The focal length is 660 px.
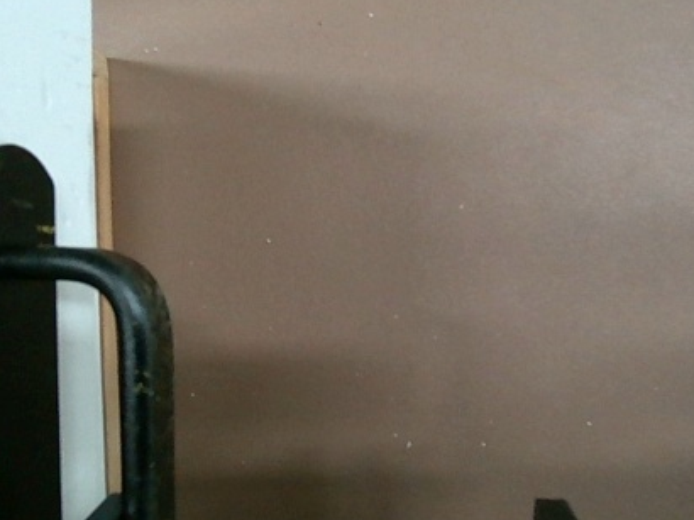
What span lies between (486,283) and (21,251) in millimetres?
188

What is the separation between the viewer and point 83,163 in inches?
7.30

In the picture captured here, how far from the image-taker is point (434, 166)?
0.929ft

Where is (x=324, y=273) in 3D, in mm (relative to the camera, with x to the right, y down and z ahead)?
(-10, 6, 290)

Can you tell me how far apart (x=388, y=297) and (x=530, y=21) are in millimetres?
132

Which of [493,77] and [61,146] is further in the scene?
[493,77]

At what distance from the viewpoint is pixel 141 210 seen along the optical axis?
0.30 meters

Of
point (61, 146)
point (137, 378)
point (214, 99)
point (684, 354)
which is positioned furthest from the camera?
point (214, 99)

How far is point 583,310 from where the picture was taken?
0.898 ft

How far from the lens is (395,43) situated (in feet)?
0.94

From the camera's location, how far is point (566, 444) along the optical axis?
274mm

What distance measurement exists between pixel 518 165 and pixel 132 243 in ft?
0.57

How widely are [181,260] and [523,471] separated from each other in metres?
0.18

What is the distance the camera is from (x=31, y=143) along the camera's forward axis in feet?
0.55

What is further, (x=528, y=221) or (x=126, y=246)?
(x=126, y=246)

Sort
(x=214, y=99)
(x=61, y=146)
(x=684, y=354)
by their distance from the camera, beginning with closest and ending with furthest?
1. (x=61, y=146)
2. (x=684, y=354)
3. (x=214, y=99)

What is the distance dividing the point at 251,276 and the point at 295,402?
0.06 m

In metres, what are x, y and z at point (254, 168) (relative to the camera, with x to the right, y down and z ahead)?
(-0.040, -0.040, 0.295)

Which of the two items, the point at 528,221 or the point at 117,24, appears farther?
the point at 117,24

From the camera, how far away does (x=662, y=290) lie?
26.9 cm

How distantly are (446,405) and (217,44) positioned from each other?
0.617 ft

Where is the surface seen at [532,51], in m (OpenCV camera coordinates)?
(0.079, -0.088, 0.278)

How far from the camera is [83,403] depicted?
179mm
